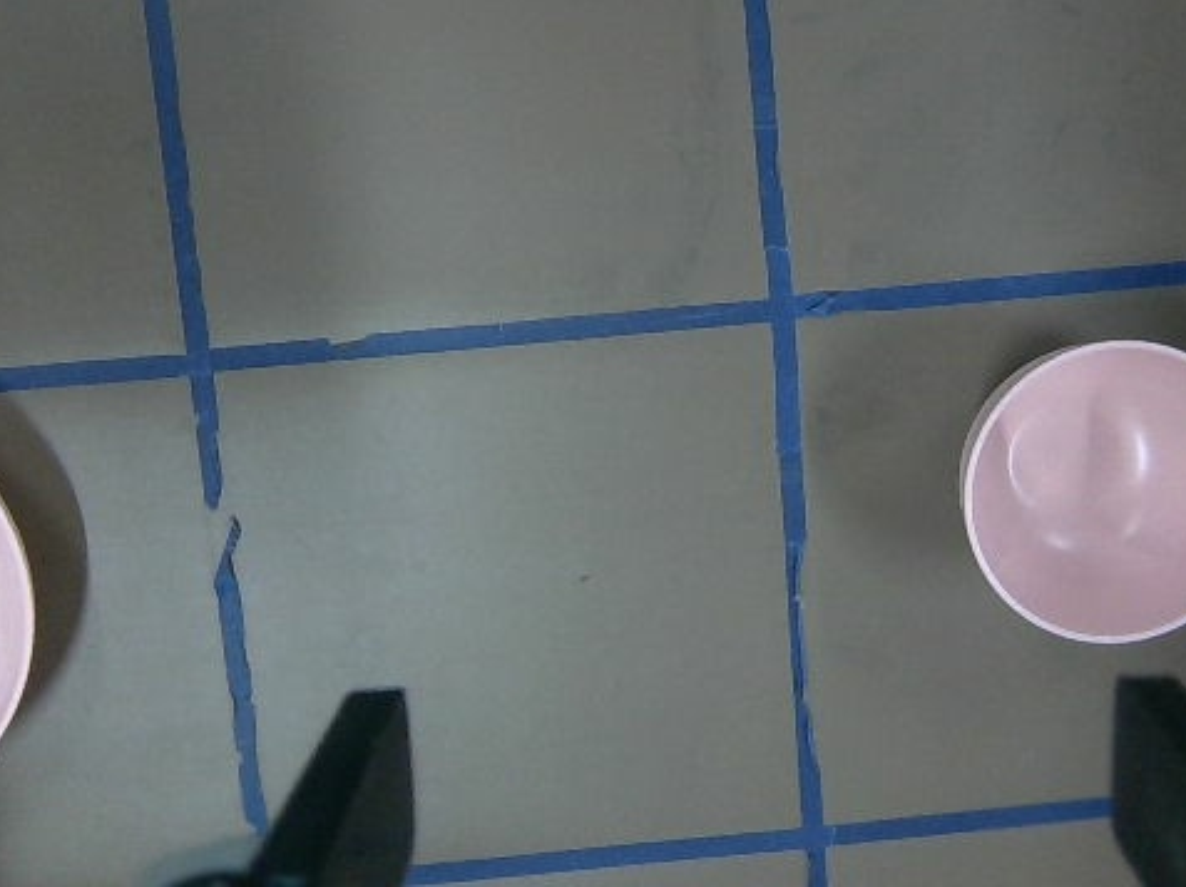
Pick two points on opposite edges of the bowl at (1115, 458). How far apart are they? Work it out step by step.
Physical span ≈ 12.1 cm
Opposite edges: (1115, 341), (1115, 642)
Span in the image = 642 - 341 = 301 px
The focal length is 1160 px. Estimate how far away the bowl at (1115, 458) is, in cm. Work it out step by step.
Depth = focal length × physical span / span in the image = 1160 × 12.1 / 301 = 46.6 cm
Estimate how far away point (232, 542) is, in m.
0.49
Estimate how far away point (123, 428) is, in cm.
48.5
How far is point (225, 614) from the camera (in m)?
0.49
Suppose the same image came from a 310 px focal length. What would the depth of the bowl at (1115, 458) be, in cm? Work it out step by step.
Depth = focal length × physical span / span in the image = 310 × 12.1 / 301 = 12.5 cm
